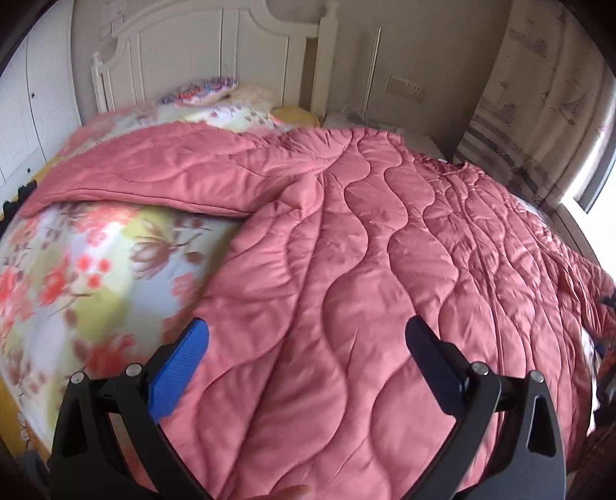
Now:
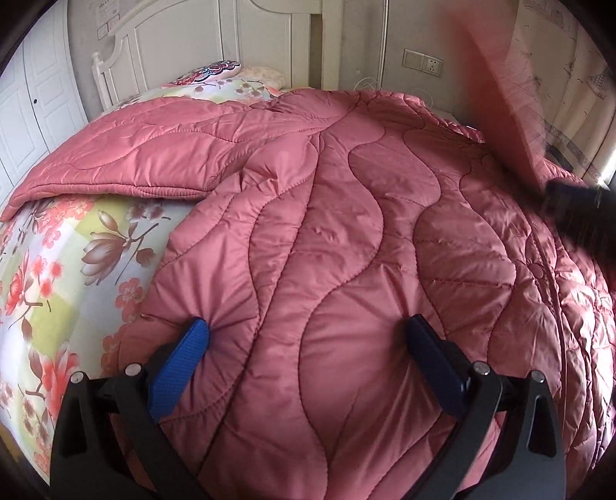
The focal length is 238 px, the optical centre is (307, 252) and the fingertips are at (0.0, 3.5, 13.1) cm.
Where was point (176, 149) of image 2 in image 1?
[220, 177]
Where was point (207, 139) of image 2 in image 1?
[242, 171]
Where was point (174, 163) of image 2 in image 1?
[219, 188]
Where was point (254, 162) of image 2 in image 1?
[286, 197]
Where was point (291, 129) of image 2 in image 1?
[304, 168]
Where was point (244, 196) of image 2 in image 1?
[281, 220]
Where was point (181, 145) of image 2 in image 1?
[223, 174]
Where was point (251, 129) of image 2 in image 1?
[276, 166]
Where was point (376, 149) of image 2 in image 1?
[364, 187]
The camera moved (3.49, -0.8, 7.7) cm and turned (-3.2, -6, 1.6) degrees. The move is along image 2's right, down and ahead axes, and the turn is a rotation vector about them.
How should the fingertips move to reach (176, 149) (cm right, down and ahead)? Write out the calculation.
In image 1: (220, 177)
Lens distortion: too large to triangulate
Depth ≈ 15.8 cm
Right of the camera ≈ -10.5 cm
Down from the camera ≈ -8.3 cm
From the fingertips = (right, down, depth) − fingertips = (-10.5, -8.3, 15.8) − (0.0, 3.5, 13.1) = (-10.5, -11.8, 2.7) cm
If I closed now, would that point be between the fingertips? no
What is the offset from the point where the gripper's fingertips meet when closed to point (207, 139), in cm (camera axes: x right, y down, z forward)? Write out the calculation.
In image 1: (242, 171)
Lens distortion: too large to triangulate
Depth ≈ 16.4 cm
Right of the camera ≈ -8.0 cm
Down from the camera ≈ -9.1 cm
From the fingertips = (right, down, depth) − fingertips = (-8.0, -9.1, 16.4) − (0.0, 3.5, 13.1) = (-8.0, -12.6, 3.3) cm
If I closed now, would that point be between the fingertips? no
